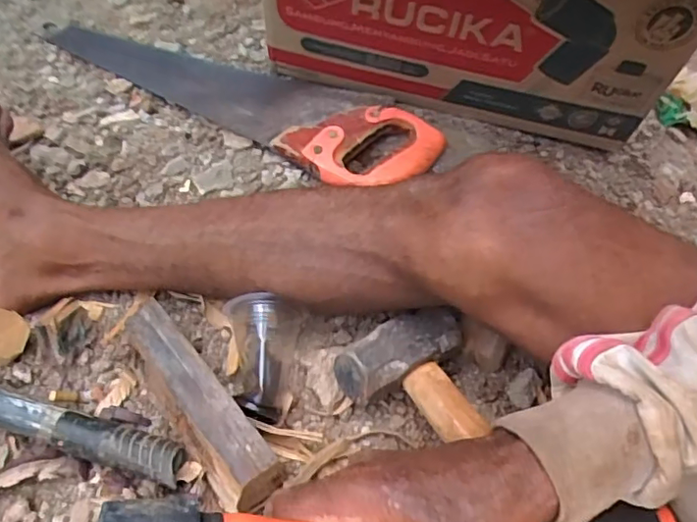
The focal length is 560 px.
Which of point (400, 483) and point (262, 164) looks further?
point (262, 164)

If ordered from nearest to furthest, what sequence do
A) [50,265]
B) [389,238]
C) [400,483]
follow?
1. [400,483]
2. [389,238]
3. [50,265]

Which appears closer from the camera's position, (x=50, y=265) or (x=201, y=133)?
(x=50, y=265)

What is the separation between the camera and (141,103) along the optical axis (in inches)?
23.91

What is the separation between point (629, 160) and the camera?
2.222 ft

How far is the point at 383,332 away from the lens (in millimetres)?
447

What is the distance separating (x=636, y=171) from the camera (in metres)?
0.67

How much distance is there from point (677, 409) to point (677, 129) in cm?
54.6

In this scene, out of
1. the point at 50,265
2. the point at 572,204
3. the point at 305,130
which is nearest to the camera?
the point at 572,204

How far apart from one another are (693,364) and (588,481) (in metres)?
0.09

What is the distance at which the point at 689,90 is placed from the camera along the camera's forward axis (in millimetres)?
697

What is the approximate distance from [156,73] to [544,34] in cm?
40.0

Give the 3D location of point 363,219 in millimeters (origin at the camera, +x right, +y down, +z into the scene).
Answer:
(11, -31, 418)

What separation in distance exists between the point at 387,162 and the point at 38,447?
0.39 metres

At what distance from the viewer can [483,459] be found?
27.3 centimetres

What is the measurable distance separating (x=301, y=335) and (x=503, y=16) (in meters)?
0.35

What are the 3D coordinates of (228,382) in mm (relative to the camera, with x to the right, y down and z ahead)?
(-101, 102, 473)

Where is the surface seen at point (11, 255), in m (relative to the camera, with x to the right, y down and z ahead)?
(-0.273, -0.004, 0.457)

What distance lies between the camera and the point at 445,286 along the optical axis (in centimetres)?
38.8

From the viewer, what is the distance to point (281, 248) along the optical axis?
429mm

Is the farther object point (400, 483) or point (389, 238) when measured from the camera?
point (389, 238)

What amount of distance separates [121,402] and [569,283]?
346 millimetres

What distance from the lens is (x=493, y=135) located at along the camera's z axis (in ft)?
2.12
